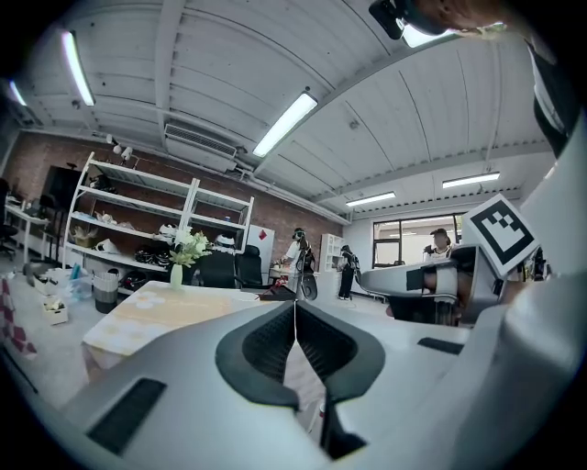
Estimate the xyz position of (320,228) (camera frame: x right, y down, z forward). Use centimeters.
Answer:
(85.5, -21.4, 433.6)

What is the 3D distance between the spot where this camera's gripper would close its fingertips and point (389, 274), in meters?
0.088

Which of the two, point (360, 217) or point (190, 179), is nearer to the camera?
point (190, 179)

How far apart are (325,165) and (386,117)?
138.5 centimetres

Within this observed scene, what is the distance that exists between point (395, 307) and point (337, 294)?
408.8 cm

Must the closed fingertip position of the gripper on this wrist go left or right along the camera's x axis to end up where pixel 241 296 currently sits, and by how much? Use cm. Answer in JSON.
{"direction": "left", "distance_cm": 19.6}

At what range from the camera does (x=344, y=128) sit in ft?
5.314

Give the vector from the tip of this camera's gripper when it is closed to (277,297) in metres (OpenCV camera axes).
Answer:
(-0.093, 0.280, 0.583)

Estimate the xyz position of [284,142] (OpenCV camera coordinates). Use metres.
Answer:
(-0.130, -1.370, 1.839)

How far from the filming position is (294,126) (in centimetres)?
157.4

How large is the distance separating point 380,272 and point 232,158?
271.6 cm

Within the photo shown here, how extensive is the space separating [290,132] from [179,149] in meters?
1.928

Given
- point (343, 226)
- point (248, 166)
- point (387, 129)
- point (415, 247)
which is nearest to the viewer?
point (387, 129)

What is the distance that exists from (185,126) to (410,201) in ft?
17.451

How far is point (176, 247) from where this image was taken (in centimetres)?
144.3

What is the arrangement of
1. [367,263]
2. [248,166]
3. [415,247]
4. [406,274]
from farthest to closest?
[367,263]
[415,247]
[248,166]
[406,274]

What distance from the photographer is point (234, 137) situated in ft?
6.107

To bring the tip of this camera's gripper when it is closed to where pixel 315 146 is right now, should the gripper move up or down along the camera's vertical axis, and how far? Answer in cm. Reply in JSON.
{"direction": "up", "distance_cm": 151.9}

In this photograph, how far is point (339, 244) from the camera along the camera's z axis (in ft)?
14.416

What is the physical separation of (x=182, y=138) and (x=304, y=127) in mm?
1859

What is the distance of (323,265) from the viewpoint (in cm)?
399.4

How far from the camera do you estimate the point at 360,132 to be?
1.612 metres

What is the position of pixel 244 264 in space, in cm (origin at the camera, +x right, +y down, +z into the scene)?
(-74.4, 45.5, 201.2)

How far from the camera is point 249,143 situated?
6.925 feet

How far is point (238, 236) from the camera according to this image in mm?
2513

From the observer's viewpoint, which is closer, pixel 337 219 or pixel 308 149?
pixel 308 149
